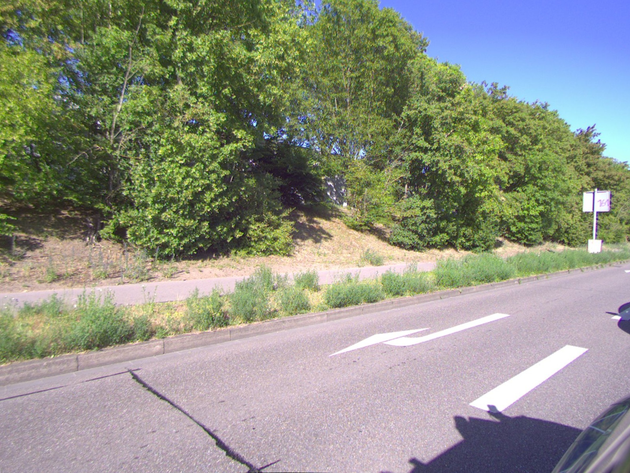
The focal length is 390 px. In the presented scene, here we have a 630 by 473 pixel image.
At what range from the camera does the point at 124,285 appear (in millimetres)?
8081

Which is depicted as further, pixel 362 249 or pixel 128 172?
pixel 362 249

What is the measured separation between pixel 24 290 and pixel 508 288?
1213 cm

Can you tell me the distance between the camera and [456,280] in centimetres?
1052

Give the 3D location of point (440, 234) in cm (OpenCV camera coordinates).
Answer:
(614, -9, 1978)

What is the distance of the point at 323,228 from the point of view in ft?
56.5

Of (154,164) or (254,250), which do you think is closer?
(154,164)

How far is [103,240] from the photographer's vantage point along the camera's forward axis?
10.1 metres

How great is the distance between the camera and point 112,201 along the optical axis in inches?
477

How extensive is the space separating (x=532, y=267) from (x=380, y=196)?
877cm

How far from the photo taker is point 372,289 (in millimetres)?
8178

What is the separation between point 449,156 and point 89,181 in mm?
13393

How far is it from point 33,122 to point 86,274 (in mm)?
3382

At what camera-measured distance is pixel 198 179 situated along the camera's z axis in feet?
32.9

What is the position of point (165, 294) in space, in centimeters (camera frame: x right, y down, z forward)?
(-290, 108, 739)

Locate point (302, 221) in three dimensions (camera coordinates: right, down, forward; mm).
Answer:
(-535, -613, 16977)

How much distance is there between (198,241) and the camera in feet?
34.8

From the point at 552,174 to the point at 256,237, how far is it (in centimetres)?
2437

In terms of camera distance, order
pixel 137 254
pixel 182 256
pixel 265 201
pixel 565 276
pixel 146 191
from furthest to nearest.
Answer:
pixel 565 276
pixel 265 201
pixel 182 256
pixel 146 191
pixel 137 254

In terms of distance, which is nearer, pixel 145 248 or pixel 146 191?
pixel 145 248

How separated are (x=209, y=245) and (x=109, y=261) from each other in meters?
3.34

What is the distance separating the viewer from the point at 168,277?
9.31 m

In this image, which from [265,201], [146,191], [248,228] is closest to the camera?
[146,191]
